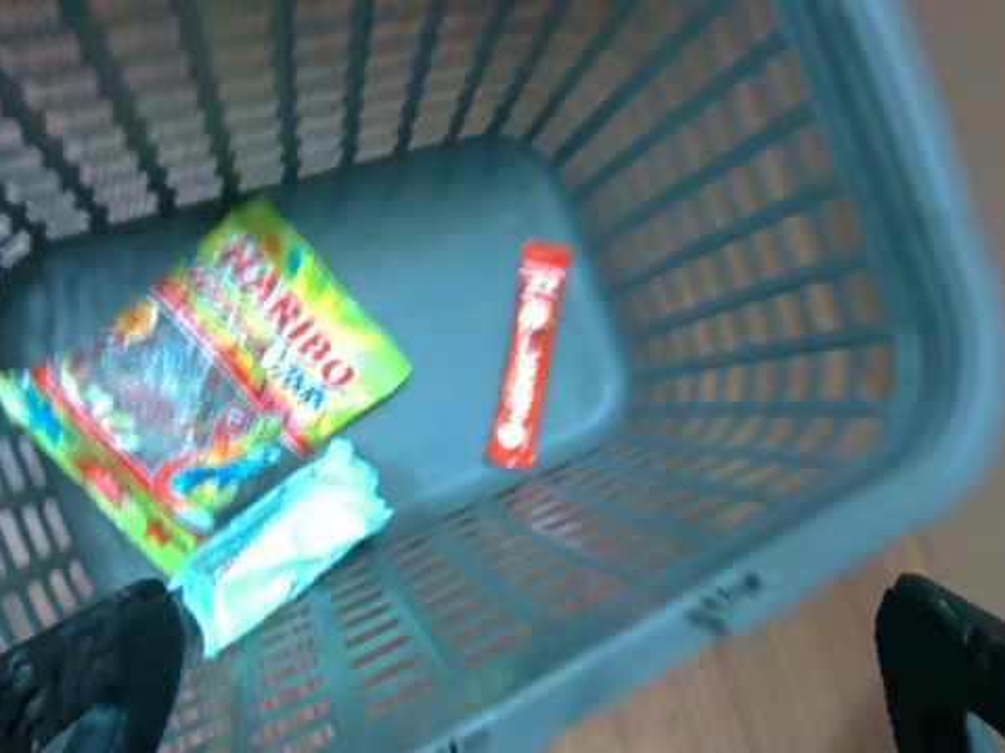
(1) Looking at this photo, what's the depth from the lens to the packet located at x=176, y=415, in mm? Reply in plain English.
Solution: Looking through the camera, the packet located at x=176, y=415 is about 364 millimetres away.
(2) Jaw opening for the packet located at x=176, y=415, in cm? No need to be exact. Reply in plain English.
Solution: The span of the packet located at x=176, y=415 from edge to edge is 12 centimetres.
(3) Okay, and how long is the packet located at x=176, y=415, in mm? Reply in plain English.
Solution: In real life, the packet located at x=176, y=415 is about 176 millimetres long.
